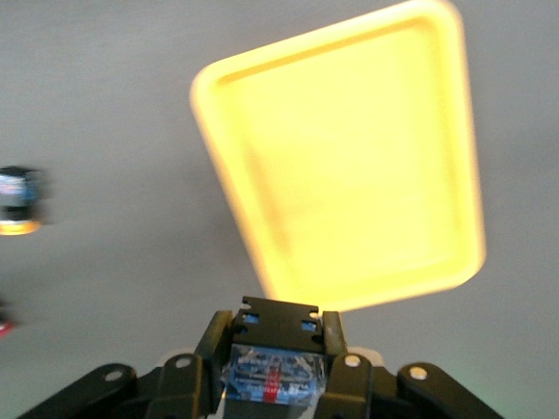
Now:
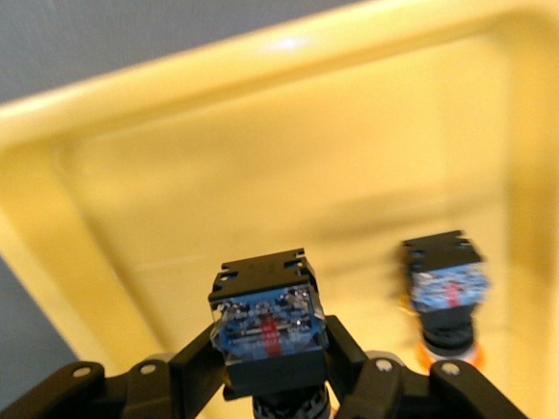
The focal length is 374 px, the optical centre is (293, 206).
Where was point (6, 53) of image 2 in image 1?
[212, 40]
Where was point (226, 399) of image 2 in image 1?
moved
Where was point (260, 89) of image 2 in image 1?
[319, 52]
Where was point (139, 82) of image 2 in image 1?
[276, 47]
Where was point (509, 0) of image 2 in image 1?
[416, 12]
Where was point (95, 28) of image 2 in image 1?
[251, 28]
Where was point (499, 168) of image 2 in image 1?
[428, 87]
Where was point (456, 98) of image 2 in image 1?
[404, 54]
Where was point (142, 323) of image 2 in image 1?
[254, 179]
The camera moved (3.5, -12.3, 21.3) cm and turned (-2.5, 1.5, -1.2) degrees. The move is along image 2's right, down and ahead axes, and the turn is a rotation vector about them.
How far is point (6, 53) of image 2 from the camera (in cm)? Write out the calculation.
In image 1: (212, 40)
Lens distortion: small
Corrected for the turn = (212, 40) rotated by (2.5, -1.5, 1.2) degrees = (204, 17)
Shift in x = 204 - 6 = 198 px
Pixels from centre = 204 - 293 = -89 px
Depth = (focal length * move right - pixels from centre * move ahead) / shift = (374 * 3.5 - (-89) * 21.3) / 198 = (1309 - (-1895.7)) / 198 = 3204.7 / 198 = 16.2 cm
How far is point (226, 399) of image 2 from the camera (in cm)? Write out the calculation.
In image 1: it moved, so can't triangulate
Depth ~ 12.5 cm
